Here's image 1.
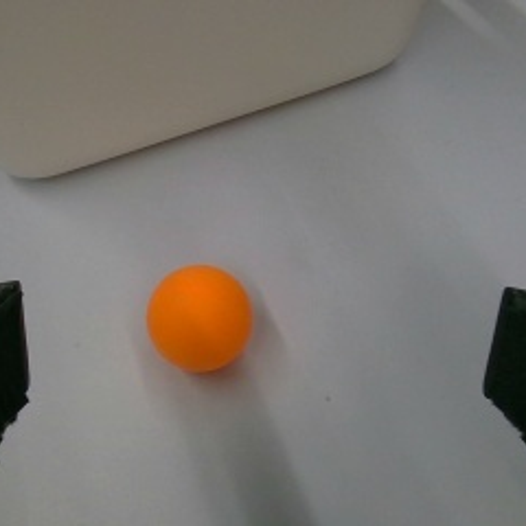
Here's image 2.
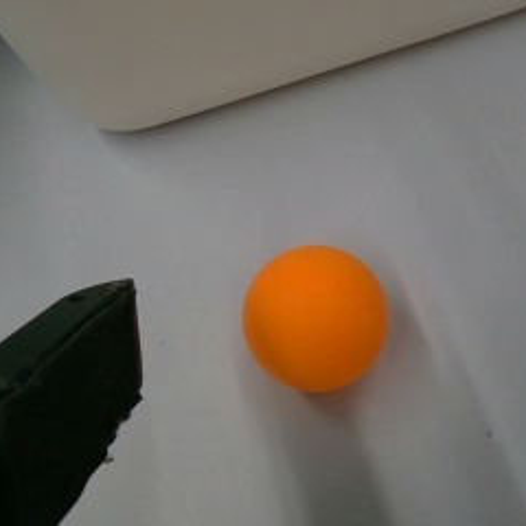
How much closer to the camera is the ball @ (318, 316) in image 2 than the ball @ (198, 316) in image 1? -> 4.9 cm
